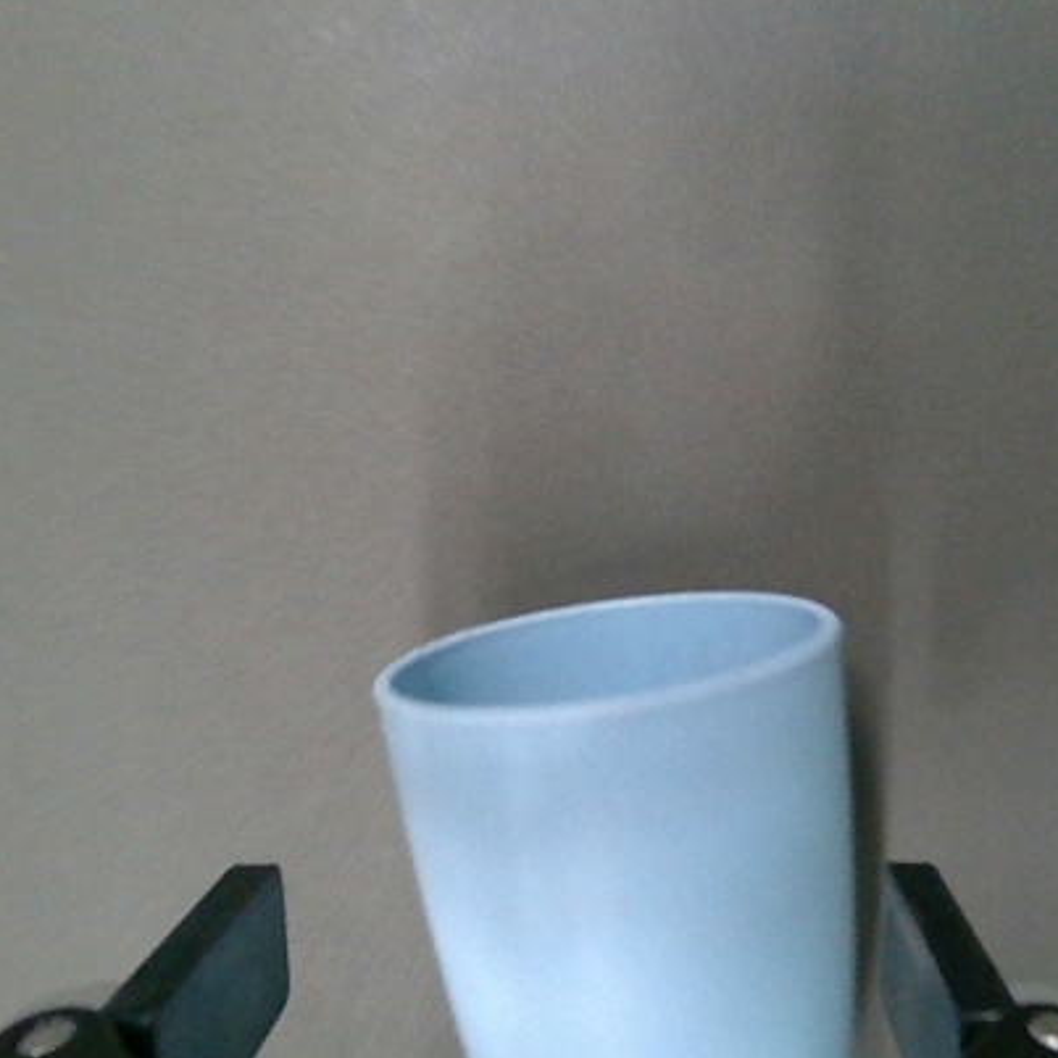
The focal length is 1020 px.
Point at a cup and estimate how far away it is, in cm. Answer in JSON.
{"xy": [619, 772], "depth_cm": 15.0}
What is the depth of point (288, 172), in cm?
21.5
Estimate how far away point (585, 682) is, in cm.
20.4
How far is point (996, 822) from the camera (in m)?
0.211
